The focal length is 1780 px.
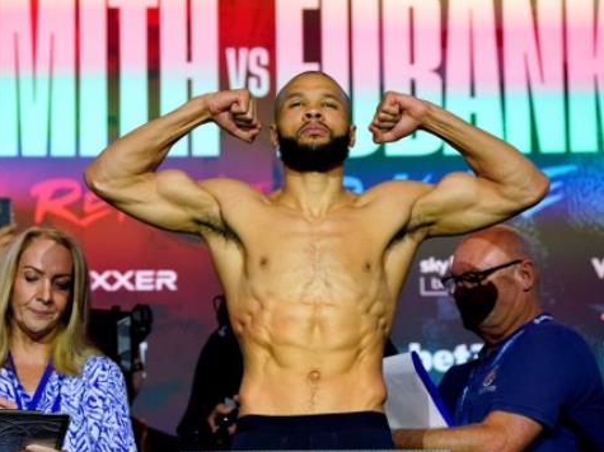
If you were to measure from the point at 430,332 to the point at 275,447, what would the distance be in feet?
8.04

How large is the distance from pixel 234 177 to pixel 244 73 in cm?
40

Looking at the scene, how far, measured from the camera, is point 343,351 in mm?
4453

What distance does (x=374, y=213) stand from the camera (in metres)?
4.63

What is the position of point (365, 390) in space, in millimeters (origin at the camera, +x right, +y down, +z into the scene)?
(158, 410, 4439)

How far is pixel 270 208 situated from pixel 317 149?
8.2 inches

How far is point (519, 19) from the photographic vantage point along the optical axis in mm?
6782

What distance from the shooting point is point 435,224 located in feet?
15.5

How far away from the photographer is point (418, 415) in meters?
4.99

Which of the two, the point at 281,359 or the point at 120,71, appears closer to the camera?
the point at 281,359

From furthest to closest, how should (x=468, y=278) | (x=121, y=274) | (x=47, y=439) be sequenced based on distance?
(x=121, y=274)
(x=468, y=278)
(x=47, y=439)

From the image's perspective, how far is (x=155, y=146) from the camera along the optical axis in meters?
4.70

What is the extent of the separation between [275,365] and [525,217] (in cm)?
246

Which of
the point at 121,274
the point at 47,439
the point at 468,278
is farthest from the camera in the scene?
the point at 121,274

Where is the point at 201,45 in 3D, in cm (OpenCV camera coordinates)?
(-38, -69, 674)

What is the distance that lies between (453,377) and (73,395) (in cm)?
132

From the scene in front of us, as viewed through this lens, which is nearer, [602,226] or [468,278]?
[468,278]

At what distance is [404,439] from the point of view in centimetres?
482

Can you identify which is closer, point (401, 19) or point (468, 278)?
point (468, 278)

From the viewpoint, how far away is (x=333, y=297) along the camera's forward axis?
4.49 meters

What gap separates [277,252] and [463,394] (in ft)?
2.83

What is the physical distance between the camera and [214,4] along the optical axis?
6764 millimetres

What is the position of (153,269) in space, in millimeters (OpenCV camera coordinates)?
(-560, 165, 6697)
